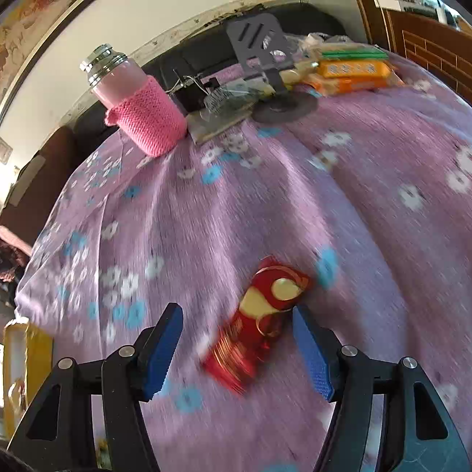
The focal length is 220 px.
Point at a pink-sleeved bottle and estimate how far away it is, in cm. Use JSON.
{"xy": [137, 104], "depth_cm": 21.9}
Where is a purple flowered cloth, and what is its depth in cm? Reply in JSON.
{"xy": [387, 194], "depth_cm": 12.9}
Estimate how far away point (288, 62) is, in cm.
17.8
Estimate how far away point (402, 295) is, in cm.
10.0
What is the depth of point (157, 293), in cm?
18.0
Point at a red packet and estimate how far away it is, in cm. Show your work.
Pixel: (244, 343)
Edge pixels: (234, 312), (276, 337)
Apparent size = √((276 − 234)² + (337 − 312)²) = 49 px
True size ≈ 3.0 cm
Distance = focal length × true size / apparent size = 220 × 3.0 / 49 = 13.5 cm
